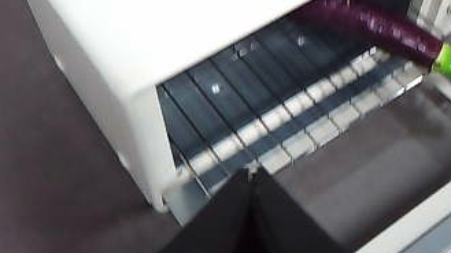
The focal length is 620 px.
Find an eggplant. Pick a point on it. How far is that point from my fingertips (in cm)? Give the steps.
Where the fingertips would meet: at (255, 212), depth ≈ 12.3 cm
Eggplant: at (339, 11), depth ≈ 52.3 cm
Ahead = object depth − fingertip depth = 52.3 − 12.3 = 40.0 cm
Right of the fingertips ≈ 7.4 cm
Down from the fingertips ≈ -7.4 cm
Total distance = √(ahead² + right² + down²) = √(40.0² + 7.4² + (-7.4)²) = 41.3 cm
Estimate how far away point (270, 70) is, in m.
0.564
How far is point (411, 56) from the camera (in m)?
0.512
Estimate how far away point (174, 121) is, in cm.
52.8
